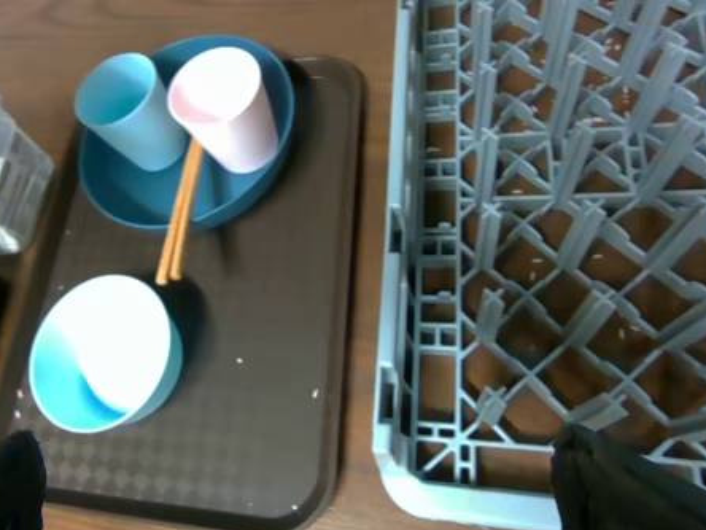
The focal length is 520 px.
Question: Looking at this frame, how far are the fingertips from the light blue cup seen at (123, 94)? Answer in m.
Answer: 0.44 m

Question: As seen by the hand camera, should the hand move up or down to line up on the pale pink cup seen at (224, 81)?
Answer: up

Question: Tell me whether the pale pink cup seen at (224, 81) sits left of the fingers.
Answer: yes

Question: Tell me whether the jaws would still fall short of the pale pink cup seen at (224, 81) once pushed 0.2 m along their axis.
Answer: yes

